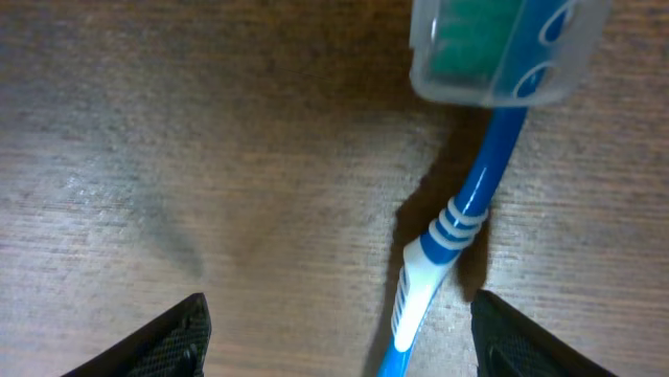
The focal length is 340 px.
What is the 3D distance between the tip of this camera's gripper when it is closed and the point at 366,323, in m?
0.021

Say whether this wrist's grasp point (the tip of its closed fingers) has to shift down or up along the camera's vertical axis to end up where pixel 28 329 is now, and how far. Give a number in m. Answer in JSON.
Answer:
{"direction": "down", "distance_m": 0.019}

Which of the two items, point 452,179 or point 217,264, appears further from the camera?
point 217,264

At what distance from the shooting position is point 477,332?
0.300 ft

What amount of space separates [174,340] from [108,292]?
52 millimetres

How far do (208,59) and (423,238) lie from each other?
0.061m

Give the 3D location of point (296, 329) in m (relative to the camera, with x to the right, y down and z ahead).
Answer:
(-0.012, 0.048, 0.115)

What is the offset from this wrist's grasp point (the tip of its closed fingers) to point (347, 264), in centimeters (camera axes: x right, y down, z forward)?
(0.5, -1.3, 0.0)

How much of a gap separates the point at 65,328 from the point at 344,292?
0.357 ft

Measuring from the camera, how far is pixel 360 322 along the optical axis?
0.360 ft

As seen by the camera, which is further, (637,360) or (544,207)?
(637,360)

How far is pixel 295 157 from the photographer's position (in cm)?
7.7

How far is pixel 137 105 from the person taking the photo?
7.3cm

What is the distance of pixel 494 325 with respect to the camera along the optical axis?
0.080 meters

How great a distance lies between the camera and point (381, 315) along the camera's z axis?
4.21 inches

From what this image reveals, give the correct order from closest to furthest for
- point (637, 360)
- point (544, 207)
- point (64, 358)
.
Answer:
point (544, 207)
point (637, 360)
point (64, 358)

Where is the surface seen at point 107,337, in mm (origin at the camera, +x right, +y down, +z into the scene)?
(-85, 57, 128)

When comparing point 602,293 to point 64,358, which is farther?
point 64,358

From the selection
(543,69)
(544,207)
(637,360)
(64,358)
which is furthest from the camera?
(64,358)

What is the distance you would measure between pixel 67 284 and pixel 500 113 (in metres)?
0.135

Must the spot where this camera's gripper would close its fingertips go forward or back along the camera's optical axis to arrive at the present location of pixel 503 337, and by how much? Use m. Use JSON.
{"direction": "back", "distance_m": 0.018}

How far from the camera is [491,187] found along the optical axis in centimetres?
7.0

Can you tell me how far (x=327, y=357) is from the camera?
0.123 metres

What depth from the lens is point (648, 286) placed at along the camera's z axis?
0.091 m

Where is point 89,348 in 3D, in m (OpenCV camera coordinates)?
(-0.096, 0.064, 0.133)

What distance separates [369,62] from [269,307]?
8.1cm
